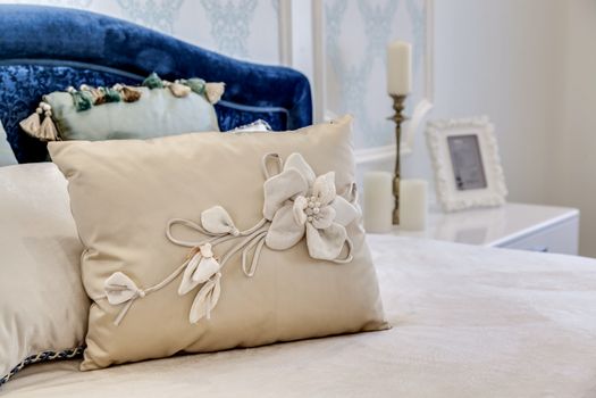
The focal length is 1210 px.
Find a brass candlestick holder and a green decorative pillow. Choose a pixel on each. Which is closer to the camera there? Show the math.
Brass candlestick holder: at (397, 144), depth ≈ 311.4 cm
Green decorative pillow: at (127, 112), depth ≈ 241.9 cm
Compare the depths: 241.9 < 311.4
Answer: green decorative pillow
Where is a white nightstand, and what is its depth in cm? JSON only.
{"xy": [508, 229], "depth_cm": 306.5}
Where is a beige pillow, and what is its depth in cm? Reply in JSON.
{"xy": [231, 215], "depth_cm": 203.2}
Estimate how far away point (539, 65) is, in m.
4.035
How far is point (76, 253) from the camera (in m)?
2.021
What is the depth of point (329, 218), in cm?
207.8
